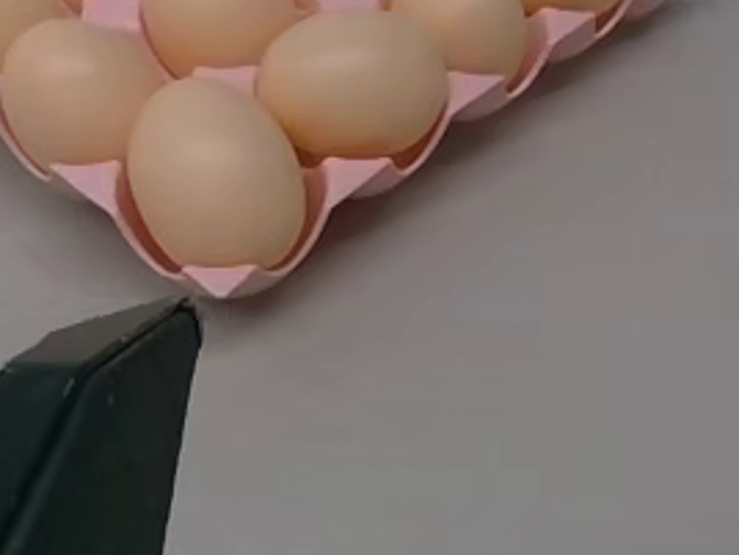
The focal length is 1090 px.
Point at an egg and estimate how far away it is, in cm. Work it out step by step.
Location: (351, 81)
Endpoints: (257, 84), (445, 84)
Apparent span = 445 - 257 = 188 px
Actual span ≈ 4.7 cm
Depth = focal length · actual span / apparent span = 1090 · 4.7 / 188 = 27.2 cm
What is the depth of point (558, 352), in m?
0.275
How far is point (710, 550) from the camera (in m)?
0.240
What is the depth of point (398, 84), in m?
0.272
